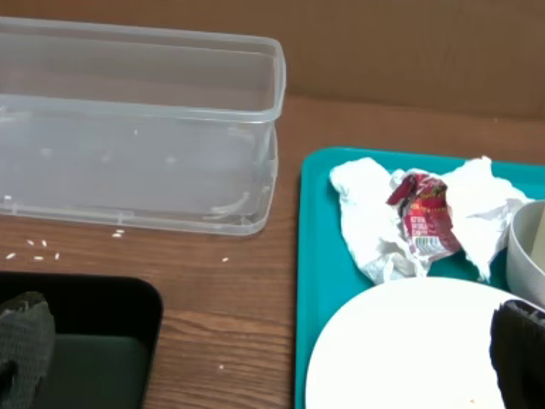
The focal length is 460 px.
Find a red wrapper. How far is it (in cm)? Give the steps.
Position in the image: (419, 196)
Endpoints: (403, 227), (447, 205)
Apparent size = sqrt((447 - 403)^2 + (227 - 205)^2) = 49 px
Physical size ≈ 4.0 cm
Distance from the camera = focal length * physical size / apparent size = 460 * 4.0 / 49 = 37.6 cm
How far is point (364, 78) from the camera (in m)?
0.604
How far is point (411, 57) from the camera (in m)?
0.584
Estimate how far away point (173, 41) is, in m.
0.467
